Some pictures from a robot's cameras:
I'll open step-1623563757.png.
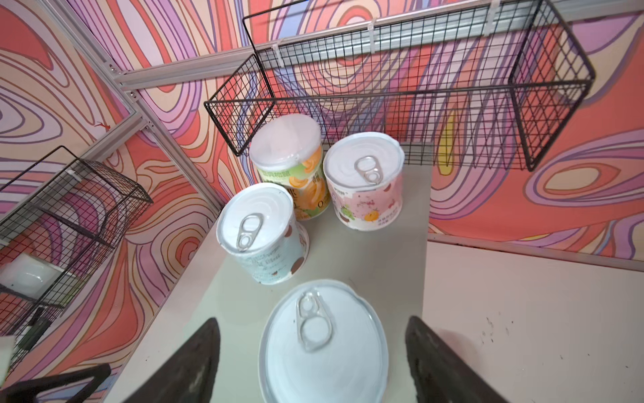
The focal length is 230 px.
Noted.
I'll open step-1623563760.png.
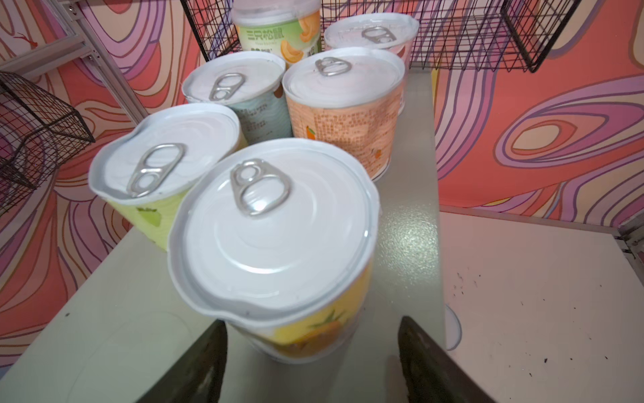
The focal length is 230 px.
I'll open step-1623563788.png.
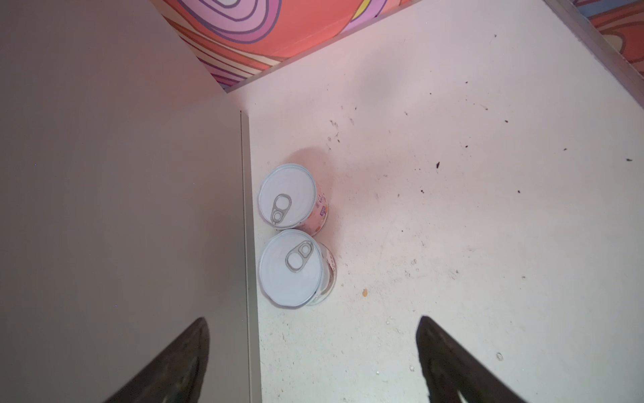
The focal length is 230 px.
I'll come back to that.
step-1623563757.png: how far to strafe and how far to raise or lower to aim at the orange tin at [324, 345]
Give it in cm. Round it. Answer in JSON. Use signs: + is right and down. {"right_cm": 1, "down_cm": 4}
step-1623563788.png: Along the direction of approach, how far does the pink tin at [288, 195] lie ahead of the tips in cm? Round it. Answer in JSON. {"result_cm": 17}
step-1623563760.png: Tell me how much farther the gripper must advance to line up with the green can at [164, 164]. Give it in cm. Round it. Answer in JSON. {"result_cm": 5}
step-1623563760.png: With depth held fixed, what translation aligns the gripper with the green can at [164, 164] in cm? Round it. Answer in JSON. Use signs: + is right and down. {"right_cm": -7, "down_cm": -5}
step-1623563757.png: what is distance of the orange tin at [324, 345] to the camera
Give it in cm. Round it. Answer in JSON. {"result_cm": 13}
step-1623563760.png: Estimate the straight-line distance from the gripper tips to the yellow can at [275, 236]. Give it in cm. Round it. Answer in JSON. {"result_cm": 4}
